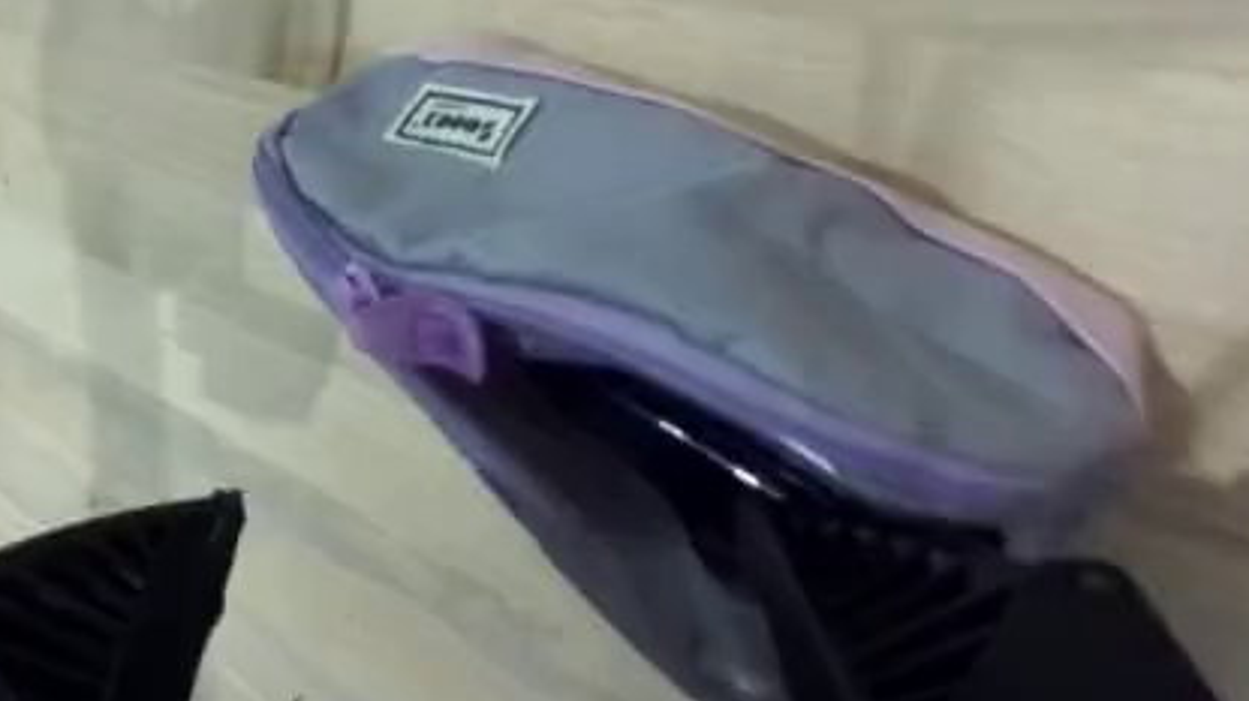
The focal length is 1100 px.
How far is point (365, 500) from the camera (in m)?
0.39
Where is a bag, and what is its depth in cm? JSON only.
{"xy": [624, 281], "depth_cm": 21.1}
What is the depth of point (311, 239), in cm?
25.7
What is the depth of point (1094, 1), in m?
0.23
